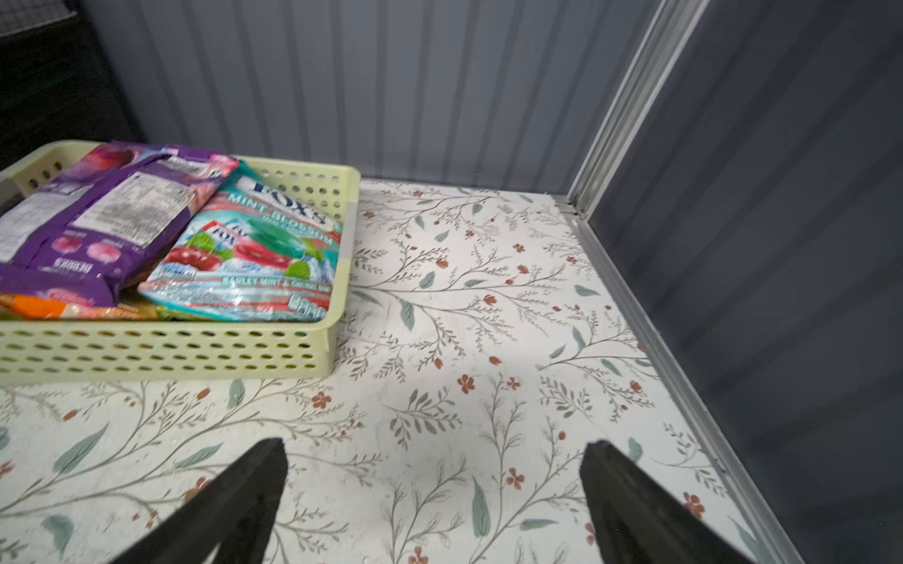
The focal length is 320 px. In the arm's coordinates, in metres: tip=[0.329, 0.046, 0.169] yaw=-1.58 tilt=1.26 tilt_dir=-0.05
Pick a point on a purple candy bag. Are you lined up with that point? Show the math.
Purple candy bag: at (86, 236)
Where the gripper would land if lowered straight down: (402, 550)
Error right in the picture ≈ -0.242 m
Error up in the picture ≈ 0.142 m
Picture right, in the arm's axes = (cos(yaw), sin(yaw)) = (cos(-1.58), sin(-1.58)) = (-0.009, -1.000)
Picture up, in the arm's axes = (-sin(yaw), cos(yaw)) = (1.000, -0.009)
Move = error right · picture right + error up · picture up = -0.242 · (-0.009, -1.000) + 0.142 · (1.000, -0.009) = (0.144, 0.241) m
Goal = tip + move = (0.329, 0.046) + (0.144, 0.241) = (0.473, 0.287) m
Length of the move = √(0.144² + 0.241²) = 0.281 m
Lined up (within 0.02 m)? 0.281 ≥ 0.02, so no
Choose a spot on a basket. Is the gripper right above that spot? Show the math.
Basket: at (70, 361)
Where the gripper would land if lowered straight down: (402, 550)
Error right in the picture ≈ -0.248 m
Error up in the picture ≈ 0.086 m
Picture right, in the arm's axes = (cos(yaw), sin(yaw)) = (cos(-1.58), sin(-1.58)) = (-0.009, -1.000)
Picture up, in the arm's axes = (-sin(yaw), cos(yaw)) = (1.000, -0.009)
Move = error right · picture right + error up · picture up = -0.248 · (-0.009, -1.000) + 0.086 · (1.000, -0.009) = (0.088, 0.247) m
Goal = tip + move = (0.329, 0.046) + (0.088, 0.247) = (0.417, 0.293) m
Length of the move = √(0.088² + 0.247²) = 0.262 m
Lined up (within 0.02 m)? 0.262 ≥ 0.02, so no
